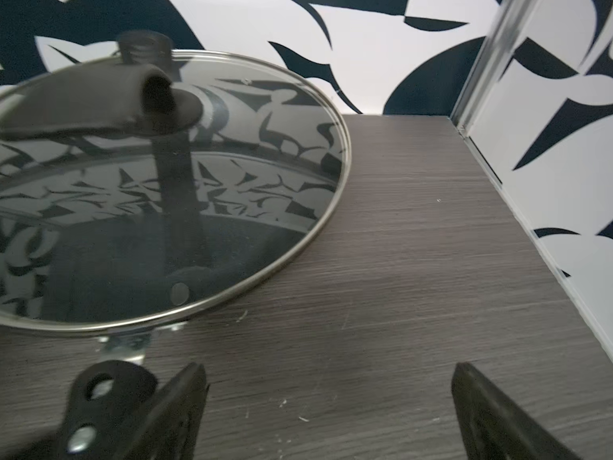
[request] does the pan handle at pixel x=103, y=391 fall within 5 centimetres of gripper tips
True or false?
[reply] False
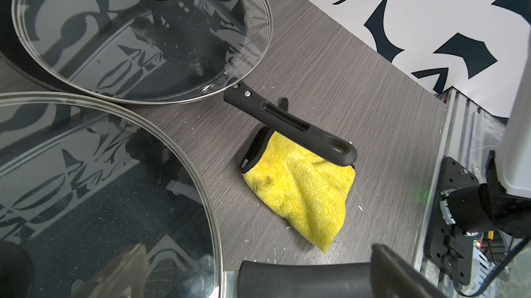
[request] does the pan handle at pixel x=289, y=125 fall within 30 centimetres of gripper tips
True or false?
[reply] True
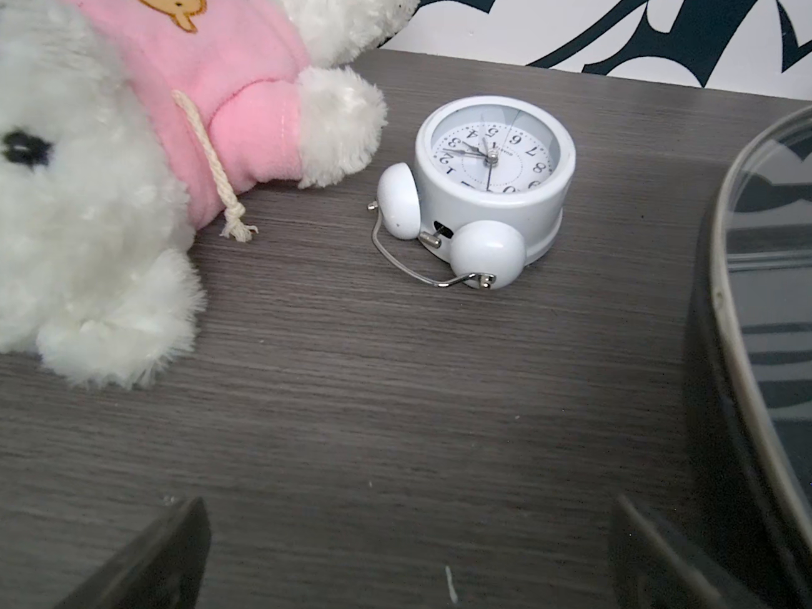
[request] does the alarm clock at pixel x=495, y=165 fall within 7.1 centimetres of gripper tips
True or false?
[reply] False
